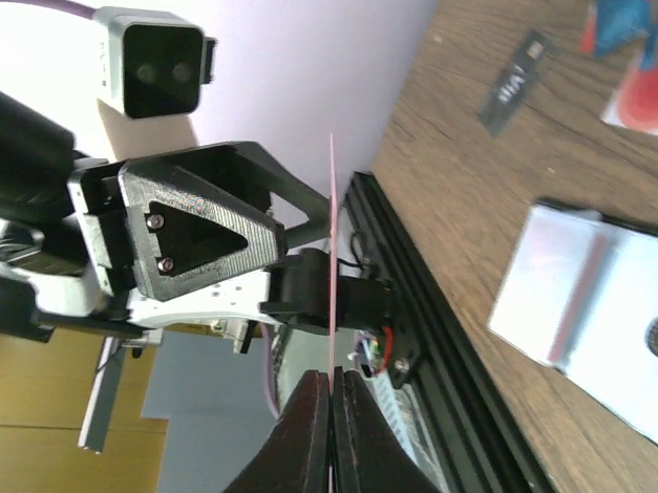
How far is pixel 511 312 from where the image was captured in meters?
0.295

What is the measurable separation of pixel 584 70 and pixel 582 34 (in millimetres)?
31

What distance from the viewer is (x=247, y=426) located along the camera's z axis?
3.444 meters

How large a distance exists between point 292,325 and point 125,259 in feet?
0.907

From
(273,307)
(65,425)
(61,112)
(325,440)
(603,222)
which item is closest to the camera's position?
(325,440)

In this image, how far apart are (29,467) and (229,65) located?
11.738ft

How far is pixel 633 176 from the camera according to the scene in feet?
0.810

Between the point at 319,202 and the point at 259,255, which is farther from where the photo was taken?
the point at 319,202

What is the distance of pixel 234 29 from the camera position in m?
0.575

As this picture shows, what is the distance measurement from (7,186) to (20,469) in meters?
3.733

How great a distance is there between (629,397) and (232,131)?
607 millimetres

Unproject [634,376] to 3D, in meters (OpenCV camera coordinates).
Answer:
(0.161, 0.069, 0.216)

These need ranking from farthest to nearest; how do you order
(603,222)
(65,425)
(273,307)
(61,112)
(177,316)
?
(65,425) → (61,112) → (177,316) → (273,307) → (603,222)

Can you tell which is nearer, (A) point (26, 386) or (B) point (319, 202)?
(B) point (319, 202)

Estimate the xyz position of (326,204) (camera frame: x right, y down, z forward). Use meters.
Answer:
(-0.001, -0.020, 0.195)

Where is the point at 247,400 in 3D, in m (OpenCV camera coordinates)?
(-0.730, 1.371, 3.628)

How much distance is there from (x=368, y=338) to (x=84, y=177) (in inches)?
17.12

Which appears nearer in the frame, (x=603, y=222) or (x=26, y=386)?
(x=603, y=222)

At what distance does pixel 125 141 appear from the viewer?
19.4 cm

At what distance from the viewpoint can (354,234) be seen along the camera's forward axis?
67.1 cm

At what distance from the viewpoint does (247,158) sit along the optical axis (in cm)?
21.7

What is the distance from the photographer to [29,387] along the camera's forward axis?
311.9 centimetres

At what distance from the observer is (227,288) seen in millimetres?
460
